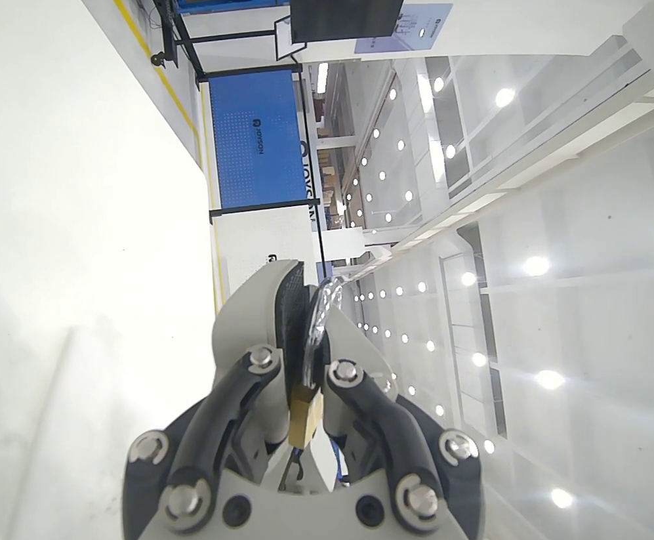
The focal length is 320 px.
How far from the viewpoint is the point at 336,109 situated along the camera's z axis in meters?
7.970

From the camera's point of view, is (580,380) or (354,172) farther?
(354,172)

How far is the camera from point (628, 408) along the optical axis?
3.465m

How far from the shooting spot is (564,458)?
14.213 ft

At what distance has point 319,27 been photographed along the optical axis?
2180 millimetres

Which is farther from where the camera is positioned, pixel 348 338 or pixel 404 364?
pixel 404 364

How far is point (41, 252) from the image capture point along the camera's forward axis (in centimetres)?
22.7

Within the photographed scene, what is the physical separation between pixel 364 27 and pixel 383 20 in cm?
13.4

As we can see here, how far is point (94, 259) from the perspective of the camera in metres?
0.292

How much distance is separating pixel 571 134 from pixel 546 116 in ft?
3.038

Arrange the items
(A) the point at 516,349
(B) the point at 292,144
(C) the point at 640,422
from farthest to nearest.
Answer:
(A) the point at 516,349 > (C) the point at 640,422 > (B) the point at 292,144

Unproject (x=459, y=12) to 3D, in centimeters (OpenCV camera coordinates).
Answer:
(106.6, -206.8, 259.6)

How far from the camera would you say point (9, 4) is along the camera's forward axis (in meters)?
0.209

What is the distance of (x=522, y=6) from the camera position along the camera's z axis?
254.3cm

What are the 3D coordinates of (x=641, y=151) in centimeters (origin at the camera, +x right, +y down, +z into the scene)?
(328.6, -124.0, 325.8)

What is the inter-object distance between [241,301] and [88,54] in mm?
361

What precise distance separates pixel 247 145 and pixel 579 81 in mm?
3935

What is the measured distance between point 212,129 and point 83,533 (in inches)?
125.29

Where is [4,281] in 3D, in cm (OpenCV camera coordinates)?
(-21.9, 0.7, 19.1)

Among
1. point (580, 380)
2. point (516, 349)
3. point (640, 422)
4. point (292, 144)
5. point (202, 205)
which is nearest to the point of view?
point (202, 205)

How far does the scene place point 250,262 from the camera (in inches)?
107.53

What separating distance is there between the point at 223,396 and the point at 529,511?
723.3cm

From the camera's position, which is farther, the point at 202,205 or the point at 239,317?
the point at 202,205
